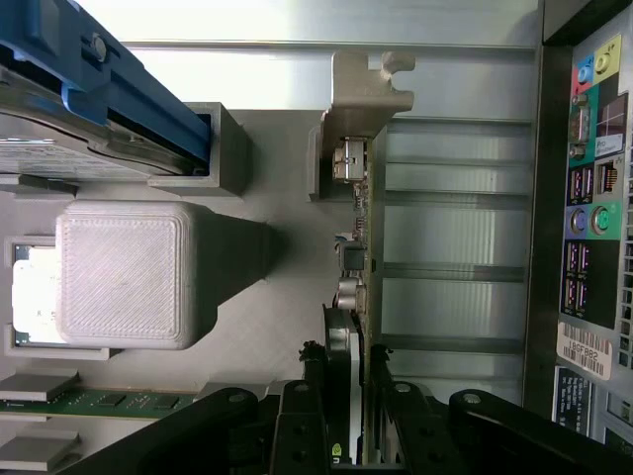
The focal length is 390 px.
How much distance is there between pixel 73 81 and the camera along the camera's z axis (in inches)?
3.21

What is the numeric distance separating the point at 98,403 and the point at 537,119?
0.268 meters

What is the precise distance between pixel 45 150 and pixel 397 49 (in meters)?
0.176

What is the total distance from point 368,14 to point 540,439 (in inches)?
8.37

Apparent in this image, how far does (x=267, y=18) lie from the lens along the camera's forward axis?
0.707ft

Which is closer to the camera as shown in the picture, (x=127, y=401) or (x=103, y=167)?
(x=103, y=167)

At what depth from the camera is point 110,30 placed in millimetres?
221

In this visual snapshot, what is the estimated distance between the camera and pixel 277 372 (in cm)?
21.5

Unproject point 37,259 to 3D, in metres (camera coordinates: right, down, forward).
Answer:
(-0.147, 0.009, 0.204)

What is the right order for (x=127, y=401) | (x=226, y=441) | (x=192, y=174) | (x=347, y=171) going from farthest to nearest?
(x=127, y=401) > (x=192, y=174) > (x=347, y=171) > (x=226, y=441)

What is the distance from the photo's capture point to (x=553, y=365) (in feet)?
0.647

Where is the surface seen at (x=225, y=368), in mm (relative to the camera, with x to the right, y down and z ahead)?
(-50, 70, 216)

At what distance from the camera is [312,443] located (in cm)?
7.9

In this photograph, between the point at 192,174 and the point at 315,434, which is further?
the point at 192,174

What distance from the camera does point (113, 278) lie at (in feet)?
0.237

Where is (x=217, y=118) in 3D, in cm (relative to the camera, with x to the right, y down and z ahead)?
(-4.4, -5.5, 17.4)

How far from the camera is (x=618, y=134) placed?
0.160 metres

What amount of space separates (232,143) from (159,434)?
0.139 metres

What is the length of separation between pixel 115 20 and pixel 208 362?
0.202 metres

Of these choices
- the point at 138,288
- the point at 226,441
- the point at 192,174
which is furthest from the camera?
the point at 192,174

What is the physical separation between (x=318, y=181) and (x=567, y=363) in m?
0.149

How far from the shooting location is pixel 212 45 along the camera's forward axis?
218 millimetres

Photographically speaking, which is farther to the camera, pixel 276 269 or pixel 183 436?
pixel 276 269
